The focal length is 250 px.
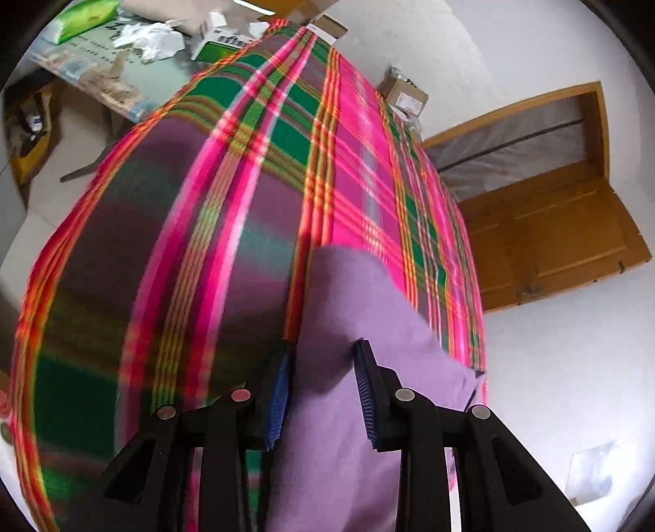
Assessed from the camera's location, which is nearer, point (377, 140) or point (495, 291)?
point (377, 140)

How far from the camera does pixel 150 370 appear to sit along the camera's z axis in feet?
0.254

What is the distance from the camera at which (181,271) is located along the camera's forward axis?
0.322 ft

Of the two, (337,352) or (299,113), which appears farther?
(299,113)

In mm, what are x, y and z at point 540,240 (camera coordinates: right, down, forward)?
(1444, -280, 1231)

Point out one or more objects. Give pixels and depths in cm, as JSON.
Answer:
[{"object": "pink-and-green plaid bedcover", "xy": [204, 205], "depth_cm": 11.3}]

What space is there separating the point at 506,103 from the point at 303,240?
1.593 m

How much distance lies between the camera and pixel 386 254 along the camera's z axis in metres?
0.241

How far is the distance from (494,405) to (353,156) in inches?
66.57

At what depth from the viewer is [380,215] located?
25.5cm

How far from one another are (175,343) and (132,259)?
0.129 ft

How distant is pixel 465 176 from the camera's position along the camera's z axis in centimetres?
171.7

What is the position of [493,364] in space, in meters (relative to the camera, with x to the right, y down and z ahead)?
(1.080, 0.535, 1.321)

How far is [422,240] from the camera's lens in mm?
343

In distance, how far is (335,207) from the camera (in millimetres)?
196

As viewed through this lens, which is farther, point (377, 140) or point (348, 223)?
point (377, 140)

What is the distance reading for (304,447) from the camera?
9.9 cm

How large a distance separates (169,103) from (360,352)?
0.603ft
